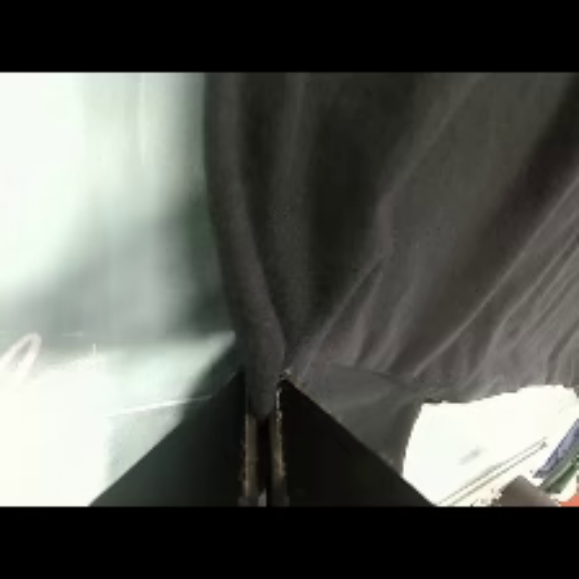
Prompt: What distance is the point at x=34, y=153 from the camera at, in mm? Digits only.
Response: 108

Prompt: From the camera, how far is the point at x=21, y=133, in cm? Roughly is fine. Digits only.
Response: 10

